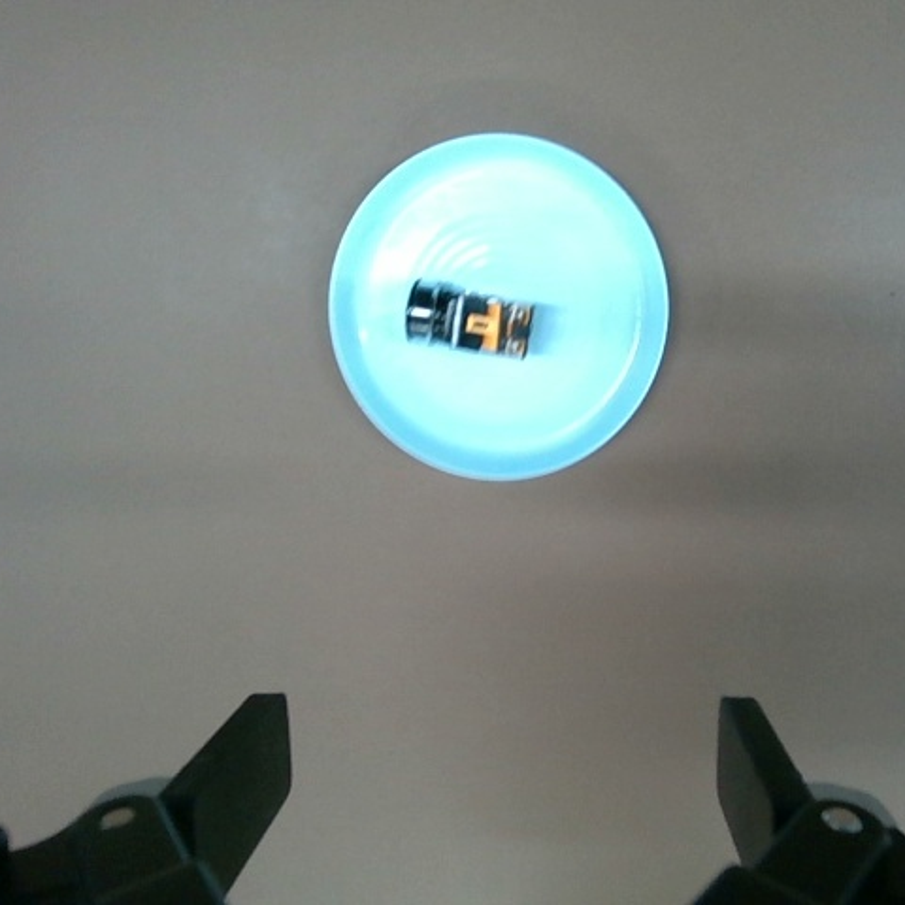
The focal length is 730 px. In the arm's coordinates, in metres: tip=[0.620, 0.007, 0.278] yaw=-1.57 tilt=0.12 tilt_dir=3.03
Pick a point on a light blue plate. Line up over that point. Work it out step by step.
Light blue plate: at (511, 217)
Spot straight below the gripper: (537, 472)
Gap right in the picture ≈ -0.010 m
Gap up in the picture ≈ 0.142 m
Picture right, in the arm's axes = (cos(yaw), sin(yaw)) = (cos(-1.57), sin(-1.57)) = (0.001, -1.000)
Picture up, in the arm's axes = (-sin(yaw), cos(yaw)) = (1.000, 0.001)
Move = gap right × picture right + gap up × picture up = -0.010 × (0.001, -1.000) + 0.142 × (1.000, 0.001) = (0.142, 0.010) m
Target = tip + move = (0.620, 0.007) + (0.142, 0.010) = (0.762, 0.017) m
Distance to move = √(0.142² + 0.010²) = 0.142 m
Lined up already (within 0.02 m)? 0.142 ≥ 0.02, so no
